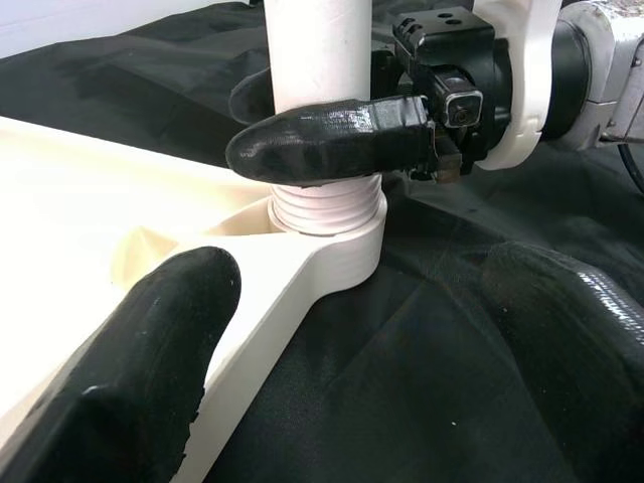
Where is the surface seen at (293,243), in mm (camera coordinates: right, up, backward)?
(-14, -1, -168)

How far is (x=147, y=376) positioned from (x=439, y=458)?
0.356 feet

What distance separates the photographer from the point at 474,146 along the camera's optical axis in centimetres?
15.1

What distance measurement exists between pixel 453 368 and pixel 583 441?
93mm

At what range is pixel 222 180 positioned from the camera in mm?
202

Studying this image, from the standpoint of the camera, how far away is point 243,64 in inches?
14.89

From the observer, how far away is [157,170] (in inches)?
8.33

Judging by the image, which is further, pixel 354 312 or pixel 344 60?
pixel 354 312

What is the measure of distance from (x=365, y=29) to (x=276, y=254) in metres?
0.09

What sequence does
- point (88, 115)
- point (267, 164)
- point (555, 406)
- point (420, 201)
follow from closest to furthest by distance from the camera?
point (555, 406) < point (267, 164) < point (420, 201) < point (88, 115)

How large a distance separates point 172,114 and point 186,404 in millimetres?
294

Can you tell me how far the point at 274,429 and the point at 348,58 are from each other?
0.433 ft

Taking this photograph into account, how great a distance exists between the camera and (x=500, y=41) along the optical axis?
0.14m

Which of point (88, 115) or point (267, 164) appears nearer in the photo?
point (267, 164)

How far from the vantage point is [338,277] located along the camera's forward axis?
18.1 centimetres

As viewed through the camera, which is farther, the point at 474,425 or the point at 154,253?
the point at 154,253

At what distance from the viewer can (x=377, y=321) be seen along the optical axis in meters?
0.18

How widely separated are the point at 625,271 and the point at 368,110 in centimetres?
15.1

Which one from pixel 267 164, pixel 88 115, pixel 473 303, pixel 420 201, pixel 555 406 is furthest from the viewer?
pixel 88 115

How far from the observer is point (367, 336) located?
6.75 inches

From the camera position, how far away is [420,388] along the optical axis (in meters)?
0.15

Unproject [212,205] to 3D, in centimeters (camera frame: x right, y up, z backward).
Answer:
(-5.8, 1.7, -20.8)

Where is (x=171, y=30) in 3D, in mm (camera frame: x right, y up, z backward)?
(-204, 273, -534)
